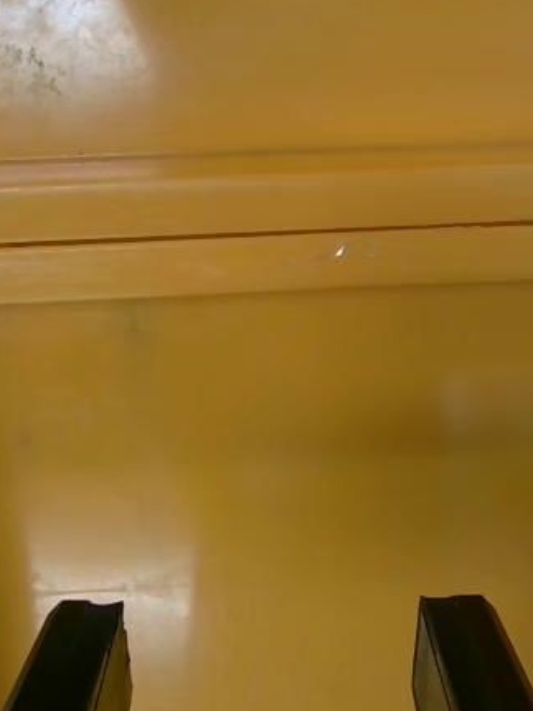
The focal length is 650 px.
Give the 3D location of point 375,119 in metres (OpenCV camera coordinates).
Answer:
(0.038, -0.083, 0.221)

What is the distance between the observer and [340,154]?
0.734 feet

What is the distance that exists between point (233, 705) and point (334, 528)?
99 millimetres

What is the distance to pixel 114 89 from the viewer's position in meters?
0.216

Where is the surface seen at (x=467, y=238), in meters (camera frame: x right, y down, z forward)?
(0.054, -0.032, 0.172)

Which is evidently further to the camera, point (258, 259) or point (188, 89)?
point (188, 89)

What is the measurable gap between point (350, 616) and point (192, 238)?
19.2 centimetres

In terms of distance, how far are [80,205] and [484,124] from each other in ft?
0.473

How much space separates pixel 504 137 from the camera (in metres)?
0.225

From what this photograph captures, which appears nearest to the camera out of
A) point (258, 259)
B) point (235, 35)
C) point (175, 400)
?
point (258, 259)

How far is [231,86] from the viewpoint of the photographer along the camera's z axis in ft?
0.710

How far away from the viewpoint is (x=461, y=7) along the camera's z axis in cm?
21.0

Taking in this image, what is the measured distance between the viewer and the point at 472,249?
0.567ft

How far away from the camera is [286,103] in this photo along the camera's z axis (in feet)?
0.717

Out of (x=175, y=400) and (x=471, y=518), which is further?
(x=471, y=518)

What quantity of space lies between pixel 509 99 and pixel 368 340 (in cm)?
9.9

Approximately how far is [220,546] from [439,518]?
92 millimetres

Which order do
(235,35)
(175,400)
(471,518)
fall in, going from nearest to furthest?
1. (235,35)
2. (175,400)
3. (471,518)

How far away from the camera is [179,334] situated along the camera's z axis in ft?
0.795

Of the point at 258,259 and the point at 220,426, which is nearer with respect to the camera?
the point at 258,259

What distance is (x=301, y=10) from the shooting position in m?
0.209

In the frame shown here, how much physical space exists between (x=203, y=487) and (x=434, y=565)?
0.342 ft

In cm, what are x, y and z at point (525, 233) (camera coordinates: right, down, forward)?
(7.0, -3.3, 17.2)
